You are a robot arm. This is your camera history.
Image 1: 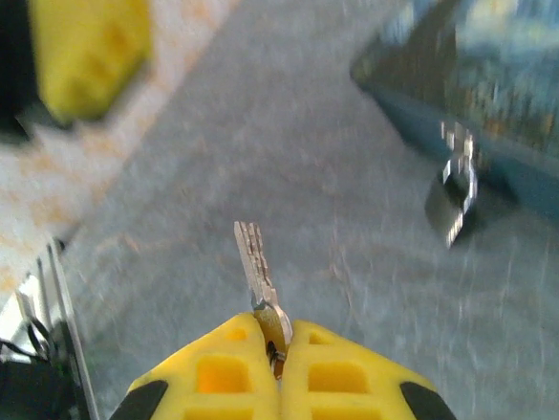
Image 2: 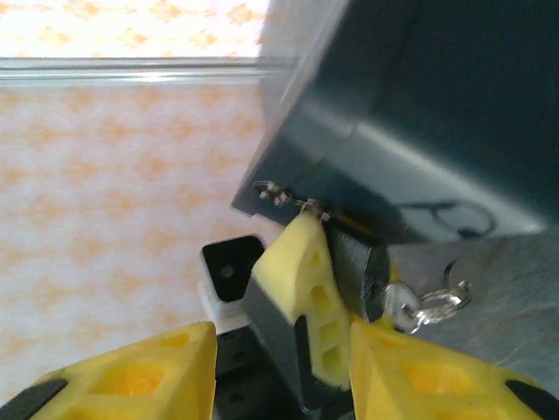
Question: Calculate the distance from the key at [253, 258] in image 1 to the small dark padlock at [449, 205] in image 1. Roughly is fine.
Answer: 14 cm

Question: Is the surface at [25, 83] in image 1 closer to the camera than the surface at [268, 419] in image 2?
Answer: yes

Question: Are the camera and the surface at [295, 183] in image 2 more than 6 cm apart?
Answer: yes

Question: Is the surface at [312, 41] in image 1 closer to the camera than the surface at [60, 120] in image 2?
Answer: yes

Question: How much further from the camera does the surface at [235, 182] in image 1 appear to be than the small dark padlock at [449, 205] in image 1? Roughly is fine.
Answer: 18 cm

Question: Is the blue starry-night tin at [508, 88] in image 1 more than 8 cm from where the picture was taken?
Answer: yes

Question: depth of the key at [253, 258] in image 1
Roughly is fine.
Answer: 10 cm

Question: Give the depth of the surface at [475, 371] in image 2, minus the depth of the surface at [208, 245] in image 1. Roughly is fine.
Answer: -29 cm

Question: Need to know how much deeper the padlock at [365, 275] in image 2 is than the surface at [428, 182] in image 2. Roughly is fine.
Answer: 3 cm

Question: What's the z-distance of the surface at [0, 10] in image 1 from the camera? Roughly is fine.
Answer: 14 cm

